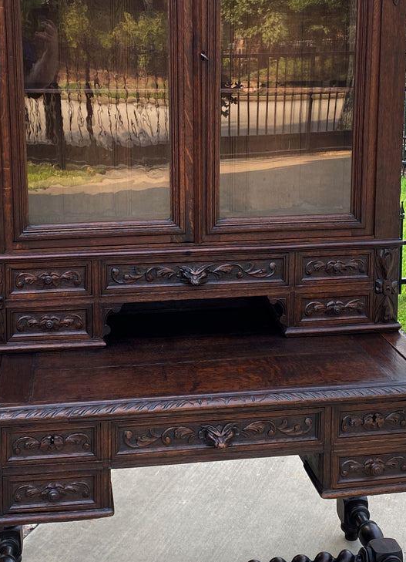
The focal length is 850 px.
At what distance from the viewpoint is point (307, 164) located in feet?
7.88

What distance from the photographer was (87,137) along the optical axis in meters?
2.28

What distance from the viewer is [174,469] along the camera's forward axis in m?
3.52

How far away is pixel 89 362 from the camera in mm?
2346

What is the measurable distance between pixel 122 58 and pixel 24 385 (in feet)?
2.93

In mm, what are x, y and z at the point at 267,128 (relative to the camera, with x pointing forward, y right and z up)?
(2350, 181, 426)

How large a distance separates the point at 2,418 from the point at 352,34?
1367mm

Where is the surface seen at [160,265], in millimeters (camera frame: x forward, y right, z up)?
(2363, -117, 44)

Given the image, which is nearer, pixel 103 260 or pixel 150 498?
pixel 103 260

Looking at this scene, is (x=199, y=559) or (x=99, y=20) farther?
(x=199, y=559)

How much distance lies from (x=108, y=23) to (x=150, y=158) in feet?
1.24

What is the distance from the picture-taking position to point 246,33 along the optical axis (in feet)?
7.43

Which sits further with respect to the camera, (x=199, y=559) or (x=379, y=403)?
(x=199, y=559)

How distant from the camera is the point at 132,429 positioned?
2.16 metres

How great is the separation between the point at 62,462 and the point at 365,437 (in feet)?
2.56

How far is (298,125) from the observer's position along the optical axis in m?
2.36

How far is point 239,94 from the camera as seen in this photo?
231cm

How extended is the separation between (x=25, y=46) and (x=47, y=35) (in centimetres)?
7

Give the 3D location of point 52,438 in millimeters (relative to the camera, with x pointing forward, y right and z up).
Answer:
(2133, -368, -381)

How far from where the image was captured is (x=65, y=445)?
7.04ft

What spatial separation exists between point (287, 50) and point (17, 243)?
2.98 ft
